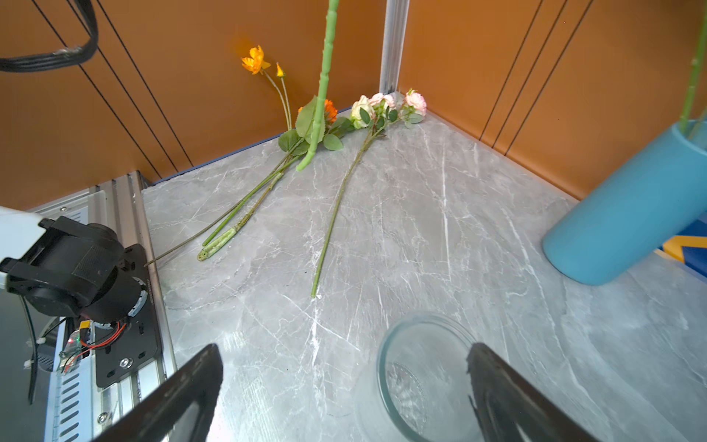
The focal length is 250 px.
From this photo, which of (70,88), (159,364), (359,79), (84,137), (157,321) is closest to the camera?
(159,364)

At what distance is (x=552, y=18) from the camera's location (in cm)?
44.1

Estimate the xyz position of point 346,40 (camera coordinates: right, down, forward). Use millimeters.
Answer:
(5, -425, 653)

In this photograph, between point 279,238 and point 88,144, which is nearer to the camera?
point 279,238

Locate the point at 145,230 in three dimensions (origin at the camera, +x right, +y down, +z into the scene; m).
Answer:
(-0.368, 0.030, 0.458)

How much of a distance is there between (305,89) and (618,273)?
700 millimetres

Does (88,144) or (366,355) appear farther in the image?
(88,144)

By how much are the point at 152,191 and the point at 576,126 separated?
854 millimetres

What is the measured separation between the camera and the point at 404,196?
19.75 inches

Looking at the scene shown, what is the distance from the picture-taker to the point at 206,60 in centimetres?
50.8

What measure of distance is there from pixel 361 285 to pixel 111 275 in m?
0.337

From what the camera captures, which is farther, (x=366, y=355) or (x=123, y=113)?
(x=123, y=113)

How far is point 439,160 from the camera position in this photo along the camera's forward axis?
0.570 m

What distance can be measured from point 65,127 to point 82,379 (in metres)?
0.413

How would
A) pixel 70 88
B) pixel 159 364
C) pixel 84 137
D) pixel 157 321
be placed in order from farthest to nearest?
pixel 84 137
pixel 70 88
pixel 157 321
pixel 159 364

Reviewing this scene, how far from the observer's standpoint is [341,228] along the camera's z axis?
1.492 ft

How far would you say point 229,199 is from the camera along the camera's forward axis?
1.643 feet

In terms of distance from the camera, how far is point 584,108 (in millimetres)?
455

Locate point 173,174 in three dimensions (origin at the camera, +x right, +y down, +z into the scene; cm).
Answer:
(-42.0, -8.8, 60.9)

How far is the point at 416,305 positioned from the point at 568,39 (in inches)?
19.91

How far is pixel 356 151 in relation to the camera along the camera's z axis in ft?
1.949

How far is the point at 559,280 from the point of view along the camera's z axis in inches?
15.35

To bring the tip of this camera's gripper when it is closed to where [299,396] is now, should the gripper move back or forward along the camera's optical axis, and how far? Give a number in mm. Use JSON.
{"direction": "forward", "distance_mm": 207}

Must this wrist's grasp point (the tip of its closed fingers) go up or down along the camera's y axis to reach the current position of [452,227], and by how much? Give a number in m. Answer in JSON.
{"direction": "up", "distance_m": 0.026}

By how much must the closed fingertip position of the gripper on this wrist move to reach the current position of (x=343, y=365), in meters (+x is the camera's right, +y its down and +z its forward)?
(-0.001, 0.134, 0.226)

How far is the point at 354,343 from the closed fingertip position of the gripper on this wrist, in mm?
269

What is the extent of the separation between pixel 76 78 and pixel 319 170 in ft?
1.446
